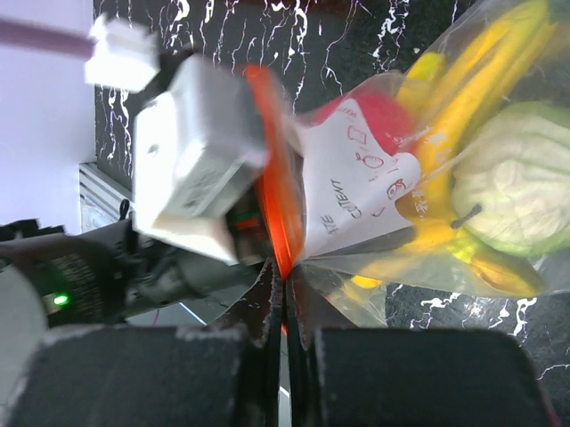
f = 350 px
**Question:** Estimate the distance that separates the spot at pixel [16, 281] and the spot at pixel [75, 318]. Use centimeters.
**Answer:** 3.0 cm

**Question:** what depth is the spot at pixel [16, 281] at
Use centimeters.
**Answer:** 12.3 cm

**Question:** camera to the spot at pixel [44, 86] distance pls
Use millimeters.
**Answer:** 626 mm

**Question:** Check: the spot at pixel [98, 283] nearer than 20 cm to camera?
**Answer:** yes

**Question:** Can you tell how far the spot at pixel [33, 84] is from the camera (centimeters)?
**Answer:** 61.2 cm

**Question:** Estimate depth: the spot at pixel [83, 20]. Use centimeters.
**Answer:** 60.7 cm

